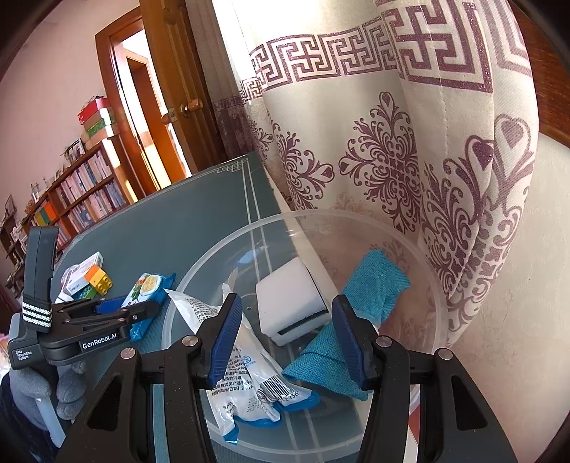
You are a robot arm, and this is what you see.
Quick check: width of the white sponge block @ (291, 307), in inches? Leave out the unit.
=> 1.7
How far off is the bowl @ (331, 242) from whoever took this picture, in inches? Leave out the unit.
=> 9.2
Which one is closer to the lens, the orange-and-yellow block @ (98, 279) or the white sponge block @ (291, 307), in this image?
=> white sponge block
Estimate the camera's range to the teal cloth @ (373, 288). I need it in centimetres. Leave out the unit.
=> 13.7
